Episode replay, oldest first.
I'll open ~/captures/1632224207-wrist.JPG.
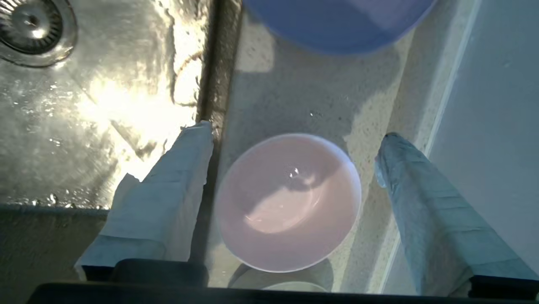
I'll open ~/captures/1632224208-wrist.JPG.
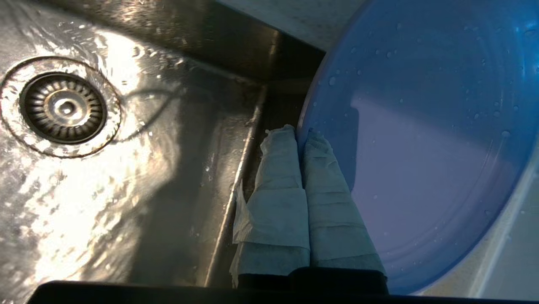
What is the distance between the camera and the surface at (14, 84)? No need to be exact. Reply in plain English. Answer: 306 millimetres, roughly.
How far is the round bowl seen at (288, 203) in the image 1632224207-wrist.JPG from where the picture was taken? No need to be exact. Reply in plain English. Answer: I'd say 269 millimetres.
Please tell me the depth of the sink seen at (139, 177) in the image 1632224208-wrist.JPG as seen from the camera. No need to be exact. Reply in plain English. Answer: It's 379 millimetres away.
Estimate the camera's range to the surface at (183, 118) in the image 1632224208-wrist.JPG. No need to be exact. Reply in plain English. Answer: 387 millimetres.
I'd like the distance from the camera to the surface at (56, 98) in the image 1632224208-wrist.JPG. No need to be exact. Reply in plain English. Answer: It's about 325 millimetres away.
